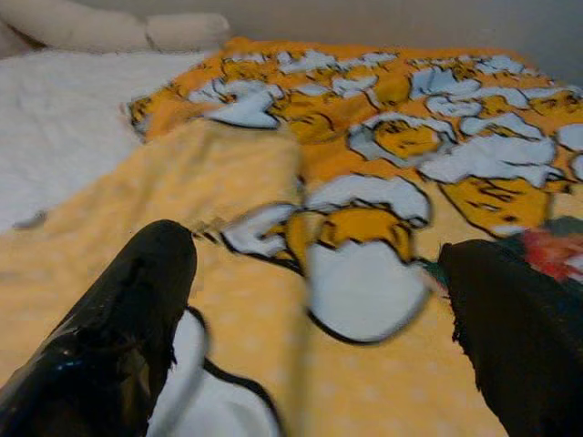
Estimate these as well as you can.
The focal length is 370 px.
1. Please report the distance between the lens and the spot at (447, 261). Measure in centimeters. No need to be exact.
10 centimeters or so.
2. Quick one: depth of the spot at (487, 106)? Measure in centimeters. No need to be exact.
68 centimeters from the camera.
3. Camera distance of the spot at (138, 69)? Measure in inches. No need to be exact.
I'd say 39 inches.
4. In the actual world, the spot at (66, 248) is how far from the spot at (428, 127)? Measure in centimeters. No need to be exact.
About 52 centimeters.
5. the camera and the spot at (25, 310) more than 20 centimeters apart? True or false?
True.
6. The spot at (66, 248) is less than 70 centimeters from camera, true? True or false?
True.
